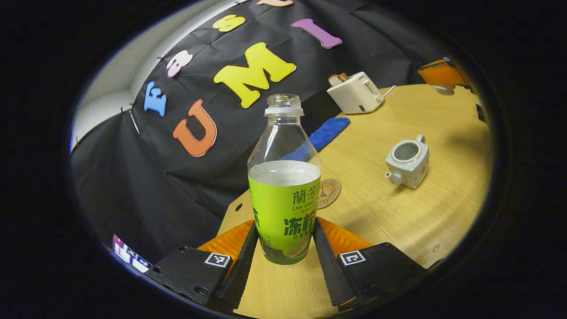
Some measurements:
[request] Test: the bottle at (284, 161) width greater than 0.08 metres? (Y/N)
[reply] N
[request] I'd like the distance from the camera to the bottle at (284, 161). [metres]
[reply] 0.096 metres
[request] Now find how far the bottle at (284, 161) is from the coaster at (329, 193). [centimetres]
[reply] 22.1 centimetres
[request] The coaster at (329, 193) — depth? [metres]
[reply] 0.281 metres
